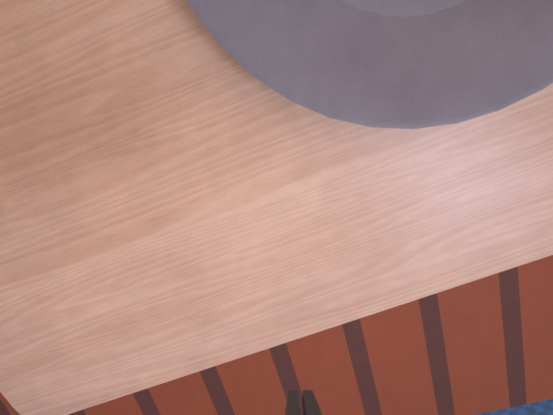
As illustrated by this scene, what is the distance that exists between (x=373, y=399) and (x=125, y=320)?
14.8 cm

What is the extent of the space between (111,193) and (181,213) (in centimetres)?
3.4

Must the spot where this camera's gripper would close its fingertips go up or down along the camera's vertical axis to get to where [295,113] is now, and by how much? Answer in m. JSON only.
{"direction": "up", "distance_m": 0.086}

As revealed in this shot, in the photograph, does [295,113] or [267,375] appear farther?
[267,375]

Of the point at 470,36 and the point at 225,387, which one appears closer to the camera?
the point at 470,36

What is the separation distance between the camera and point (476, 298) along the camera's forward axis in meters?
0.203

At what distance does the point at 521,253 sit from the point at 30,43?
0.245 m

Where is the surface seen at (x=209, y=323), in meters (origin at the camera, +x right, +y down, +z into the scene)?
(-0.036, 0.062, 0.206)

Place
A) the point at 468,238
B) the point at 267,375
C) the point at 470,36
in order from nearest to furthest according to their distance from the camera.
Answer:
the point at 470,36, the point at 468,238, the point at 267,375

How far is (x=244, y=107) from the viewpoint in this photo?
0.168 metres

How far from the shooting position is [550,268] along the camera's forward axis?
0.198 meters

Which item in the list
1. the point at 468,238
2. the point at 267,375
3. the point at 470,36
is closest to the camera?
the point at 470,36

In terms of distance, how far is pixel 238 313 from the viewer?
204mm

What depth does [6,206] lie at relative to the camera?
182 mm

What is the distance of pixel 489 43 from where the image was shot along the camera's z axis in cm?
15.0

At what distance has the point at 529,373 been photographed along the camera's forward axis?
0.221 m

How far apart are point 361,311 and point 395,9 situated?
0.470 ft

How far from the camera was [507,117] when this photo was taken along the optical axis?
0.562ft

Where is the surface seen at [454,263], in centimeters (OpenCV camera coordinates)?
(9.0, 2.8, 19.6)

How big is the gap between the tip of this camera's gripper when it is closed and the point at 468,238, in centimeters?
13.8

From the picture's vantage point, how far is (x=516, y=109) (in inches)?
6.70

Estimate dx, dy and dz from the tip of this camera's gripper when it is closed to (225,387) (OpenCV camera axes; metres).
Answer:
(-0.035, 0.059, 0.131)

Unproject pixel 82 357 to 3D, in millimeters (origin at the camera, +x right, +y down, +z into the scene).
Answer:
(-107, 83, 212)

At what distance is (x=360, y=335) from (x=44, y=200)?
0.572 ft

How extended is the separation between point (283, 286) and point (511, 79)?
0.135m

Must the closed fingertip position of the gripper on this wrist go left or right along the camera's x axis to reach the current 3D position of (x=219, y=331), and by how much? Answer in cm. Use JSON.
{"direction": "left", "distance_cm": 3.6}
